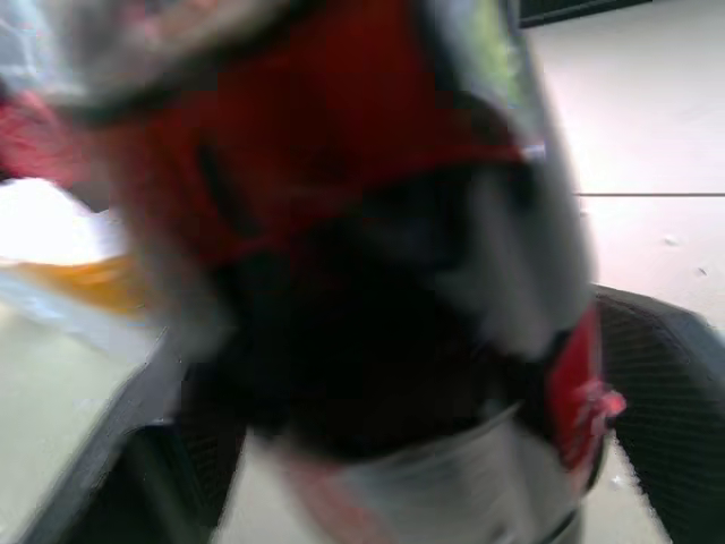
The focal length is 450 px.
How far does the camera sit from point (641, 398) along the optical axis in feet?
0.220

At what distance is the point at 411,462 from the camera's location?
0.188 feet

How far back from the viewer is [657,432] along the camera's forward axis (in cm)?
6.4

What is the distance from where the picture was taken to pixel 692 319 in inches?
2.57

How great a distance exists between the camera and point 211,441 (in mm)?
66

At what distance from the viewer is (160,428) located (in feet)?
0.187

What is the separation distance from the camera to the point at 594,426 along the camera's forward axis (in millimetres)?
69

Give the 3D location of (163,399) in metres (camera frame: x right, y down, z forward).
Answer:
(-0.026, 0.017, 0.059)

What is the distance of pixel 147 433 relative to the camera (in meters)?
0.056

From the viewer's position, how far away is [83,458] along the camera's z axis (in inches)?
2.18
